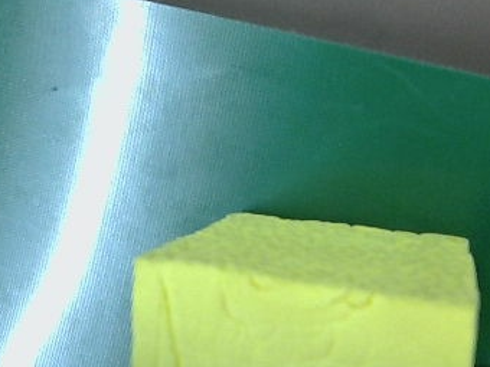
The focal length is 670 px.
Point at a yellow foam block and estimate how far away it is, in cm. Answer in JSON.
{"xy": [299, 366], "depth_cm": 12.3}
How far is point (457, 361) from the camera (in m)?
0.117
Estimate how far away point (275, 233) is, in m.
0.155
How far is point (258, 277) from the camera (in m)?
0.125
